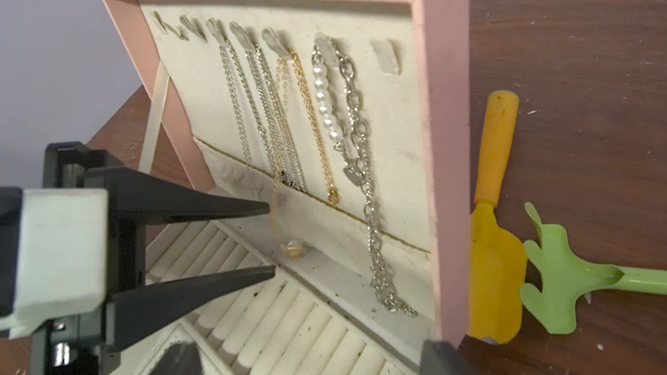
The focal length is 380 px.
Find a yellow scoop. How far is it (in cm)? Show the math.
Position in the image: (497, 256)
Opposite edges: (496, 342), (503, 90)
Span in pixels = √((503 − 496)² + (342 − 90)²) = 252 px
Real span ≈ 19.4 cm
Distance = focal length × real span ÷ span in pixels = 380 × 19.4 ÷ 252 = 29.3 cm
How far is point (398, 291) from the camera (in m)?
0.209
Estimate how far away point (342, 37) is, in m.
0.151
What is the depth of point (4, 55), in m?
0.599
